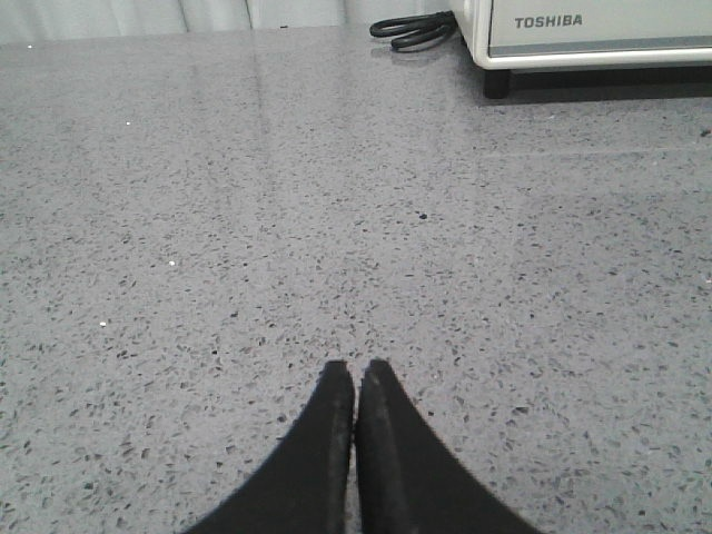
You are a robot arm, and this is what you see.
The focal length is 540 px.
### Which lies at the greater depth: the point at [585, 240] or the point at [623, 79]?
The point at [623, 79].

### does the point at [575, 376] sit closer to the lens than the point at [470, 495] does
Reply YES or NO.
NO.

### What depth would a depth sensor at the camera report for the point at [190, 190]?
29.9 cm.

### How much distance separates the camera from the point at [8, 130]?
39.3 cm.

